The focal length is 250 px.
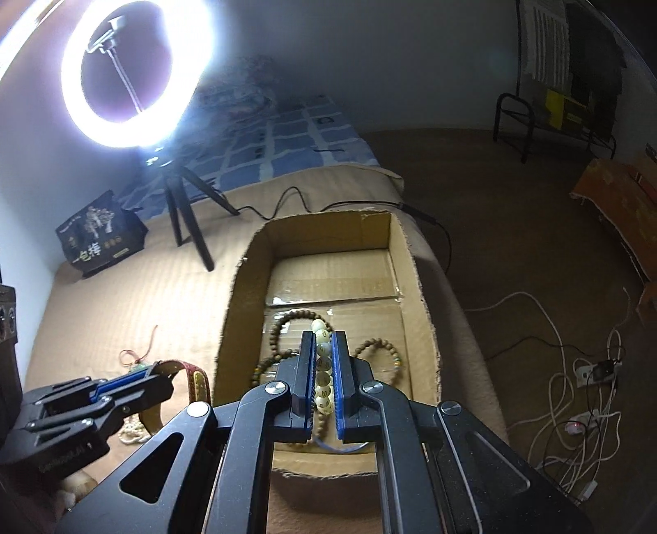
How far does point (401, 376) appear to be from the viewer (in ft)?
0.71

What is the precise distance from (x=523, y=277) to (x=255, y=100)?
1.18 meters

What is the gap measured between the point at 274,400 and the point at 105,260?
0.60 m

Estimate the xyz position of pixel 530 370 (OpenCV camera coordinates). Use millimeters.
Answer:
(523, 245, 441)

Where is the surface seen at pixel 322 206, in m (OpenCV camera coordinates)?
(-0.001, -0.112, 0.416)

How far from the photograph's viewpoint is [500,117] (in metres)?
1.19

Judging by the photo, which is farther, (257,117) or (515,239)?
(257,117)

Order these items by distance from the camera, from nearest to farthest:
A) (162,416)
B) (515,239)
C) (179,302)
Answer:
(162,416), (179,302), (515,239)

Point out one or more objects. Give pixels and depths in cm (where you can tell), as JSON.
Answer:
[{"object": "power strip", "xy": [587, 369]}, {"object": "box", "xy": [230, 311], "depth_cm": 23.1}, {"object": "pale bead bracelet", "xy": [322, 369]}]

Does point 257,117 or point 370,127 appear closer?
point 257,117

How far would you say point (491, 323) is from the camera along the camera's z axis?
554mm

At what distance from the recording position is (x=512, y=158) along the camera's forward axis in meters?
1.09

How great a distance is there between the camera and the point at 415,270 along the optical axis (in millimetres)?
225

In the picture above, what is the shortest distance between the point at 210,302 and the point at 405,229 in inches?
11.90

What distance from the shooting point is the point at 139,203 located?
0.64 meters

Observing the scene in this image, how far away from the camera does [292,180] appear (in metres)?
0.49

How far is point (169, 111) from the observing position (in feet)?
0.73

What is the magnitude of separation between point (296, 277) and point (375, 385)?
0.24 m
